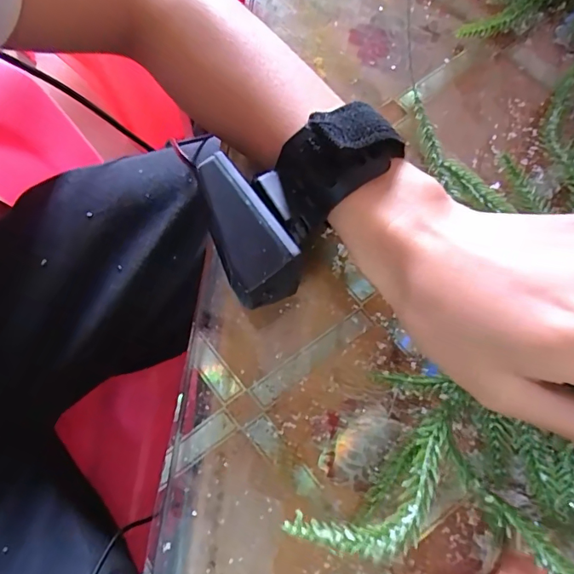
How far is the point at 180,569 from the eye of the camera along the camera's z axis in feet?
0.704

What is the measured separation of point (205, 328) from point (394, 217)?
0.366ft

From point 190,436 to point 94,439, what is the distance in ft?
0.840

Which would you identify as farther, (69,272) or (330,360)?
(69,272)

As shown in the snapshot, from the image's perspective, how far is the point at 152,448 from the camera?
44.6cm

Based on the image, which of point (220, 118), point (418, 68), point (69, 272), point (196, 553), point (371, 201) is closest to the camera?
point (371, 201)

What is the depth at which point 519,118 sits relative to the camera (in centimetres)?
25.6

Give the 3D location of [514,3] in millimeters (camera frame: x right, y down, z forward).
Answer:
(127, -158, 262)

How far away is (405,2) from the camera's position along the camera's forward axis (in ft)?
0.914

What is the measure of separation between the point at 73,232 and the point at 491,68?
297 millimetres

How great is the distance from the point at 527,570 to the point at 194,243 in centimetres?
27.9

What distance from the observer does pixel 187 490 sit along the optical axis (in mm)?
224

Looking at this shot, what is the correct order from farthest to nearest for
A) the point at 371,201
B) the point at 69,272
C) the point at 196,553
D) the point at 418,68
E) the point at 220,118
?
1. the point at 69,272
2. the point at 418,68
3. the point at 220,118
4. the point at 196,553
5. the point at 371,201

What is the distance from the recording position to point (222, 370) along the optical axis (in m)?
0.236

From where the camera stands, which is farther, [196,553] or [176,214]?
[176,214]

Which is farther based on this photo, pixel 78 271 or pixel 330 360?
pixel 78 271

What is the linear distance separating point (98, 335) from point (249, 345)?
0.181 metres

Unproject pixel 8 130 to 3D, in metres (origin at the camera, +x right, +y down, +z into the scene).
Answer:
(-0.188, -0.105, 0.317)

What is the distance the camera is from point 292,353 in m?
0.232

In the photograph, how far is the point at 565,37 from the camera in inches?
10.78

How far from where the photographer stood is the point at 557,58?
26.8 centimetres

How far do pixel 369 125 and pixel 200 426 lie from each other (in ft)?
0.509

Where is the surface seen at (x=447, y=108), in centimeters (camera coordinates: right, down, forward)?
(9.0, -10.1, 26.7)
